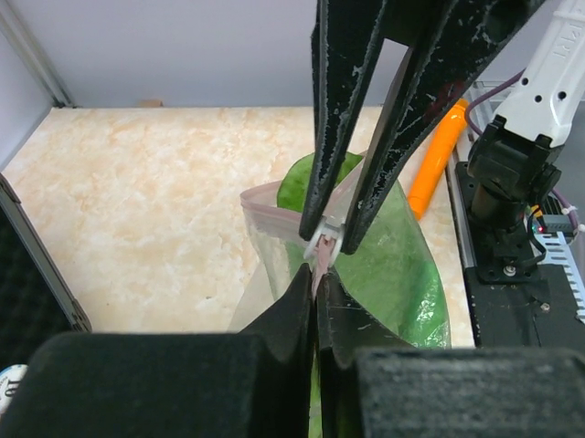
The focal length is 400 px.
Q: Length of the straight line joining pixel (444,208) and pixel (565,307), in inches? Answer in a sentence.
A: Taking depth into account, pixel (444,208) and pixel (565,307) are 7.2 in apart.
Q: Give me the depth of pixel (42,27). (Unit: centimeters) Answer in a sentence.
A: Measured from the camera, pixel (42,27) is 72.0 cm away.
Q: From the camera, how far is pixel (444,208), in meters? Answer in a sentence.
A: The camera is separated from pixel (444,208) by 0.526 m.
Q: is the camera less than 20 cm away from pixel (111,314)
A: No
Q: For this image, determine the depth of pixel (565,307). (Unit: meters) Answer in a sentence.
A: The z-distance from the camera to pixel (565,307) is 0.414 m.
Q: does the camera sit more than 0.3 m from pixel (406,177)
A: Yes
